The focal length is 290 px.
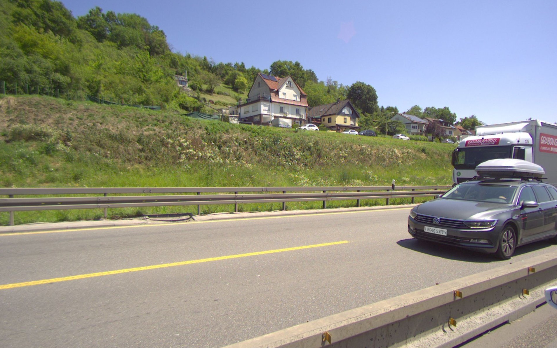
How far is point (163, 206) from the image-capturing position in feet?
33.8

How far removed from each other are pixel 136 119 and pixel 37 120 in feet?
20.0

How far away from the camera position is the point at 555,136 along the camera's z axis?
570 inches

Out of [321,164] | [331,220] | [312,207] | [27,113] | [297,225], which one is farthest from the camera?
[321,164]

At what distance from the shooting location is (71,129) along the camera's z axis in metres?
18.2

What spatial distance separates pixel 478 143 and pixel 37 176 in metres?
21.4

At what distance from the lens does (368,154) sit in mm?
37568

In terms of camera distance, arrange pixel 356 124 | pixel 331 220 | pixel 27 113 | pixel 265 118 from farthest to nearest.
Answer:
pixel 356 124, pixel 265 118, pixel 27 113, pixel 331 220

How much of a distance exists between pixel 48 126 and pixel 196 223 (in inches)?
606

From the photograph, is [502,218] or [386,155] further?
[386,155]

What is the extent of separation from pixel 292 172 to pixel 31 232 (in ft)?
57.4

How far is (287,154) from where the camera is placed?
27.2 metres

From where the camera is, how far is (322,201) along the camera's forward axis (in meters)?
12.2

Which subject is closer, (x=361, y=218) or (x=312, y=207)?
(x=361, y=218)

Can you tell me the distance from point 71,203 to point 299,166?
19.7m

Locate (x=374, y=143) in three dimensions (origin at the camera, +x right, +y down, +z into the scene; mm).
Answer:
(14822, -4610, 44329)

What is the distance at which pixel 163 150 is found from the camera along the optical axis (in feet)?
65.7

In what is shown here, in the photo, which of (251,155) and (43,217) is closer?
(43,217)

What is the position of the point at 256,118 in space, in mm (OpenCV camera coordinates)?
(-4404, -10759, 58155)

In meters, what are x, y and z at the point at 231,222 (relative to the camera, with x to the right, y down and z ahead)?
(-1.36, 1.34, 8.24)

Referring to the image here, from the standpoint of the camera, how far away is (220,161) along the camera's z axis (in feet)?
70.6

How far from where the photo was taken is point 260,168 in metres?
21.2

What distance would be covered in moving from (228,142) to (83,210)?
1619 cm
